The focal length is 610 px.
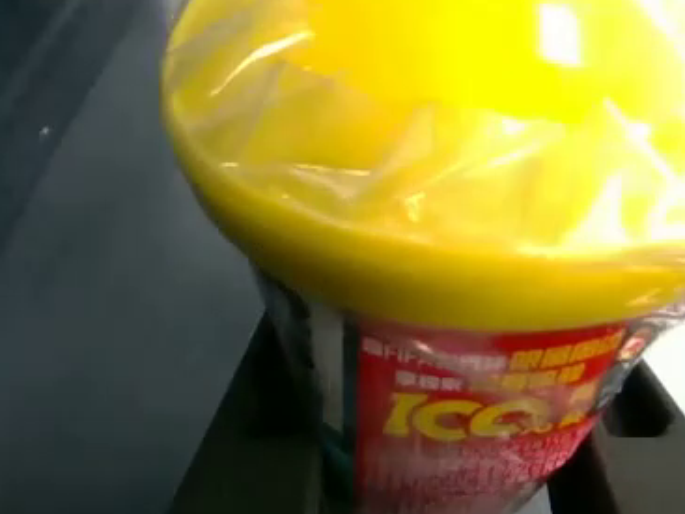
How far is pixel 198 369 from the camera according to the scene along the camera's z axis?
294 millimetres

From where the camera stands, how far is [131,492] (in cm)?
25.7

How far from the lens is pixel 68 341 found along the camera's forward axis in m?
0.31

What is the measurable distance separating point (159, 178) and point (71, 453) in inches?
6.89

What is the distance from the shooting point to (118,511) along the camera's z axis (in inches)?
9.97

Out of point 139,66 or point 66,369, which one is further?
point 139,66

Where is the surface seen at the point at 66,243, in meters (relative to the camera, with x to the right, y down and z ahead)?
(-0.154, -0.007, 0.352)

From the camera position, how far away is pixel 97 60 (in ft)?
1.52

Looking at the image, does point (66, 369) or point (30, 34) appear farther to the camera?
point (30, 34)

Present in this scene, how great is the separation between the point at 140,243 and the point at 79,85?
159mm

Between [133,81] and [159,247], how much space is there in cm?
17.0

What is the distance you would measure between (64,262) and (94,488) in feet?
0.44

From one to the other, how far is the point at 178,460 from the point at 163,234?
5.37 inches

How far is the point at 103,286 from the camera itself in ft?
1.08

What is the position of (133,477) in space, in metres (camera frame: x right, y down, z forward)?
(-0.088, 0.093, 0.261)

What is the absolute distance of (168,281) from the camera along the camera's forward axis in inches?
13.01

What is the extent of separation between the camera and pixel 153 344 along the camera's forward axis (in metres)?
0.30

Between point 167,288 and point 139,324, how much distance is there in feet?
0.08

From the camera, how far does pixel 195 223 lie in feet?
1.17

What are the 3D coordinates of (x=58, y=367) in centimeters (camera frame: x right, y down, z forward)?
(-13.5, 5.3, 29.9)
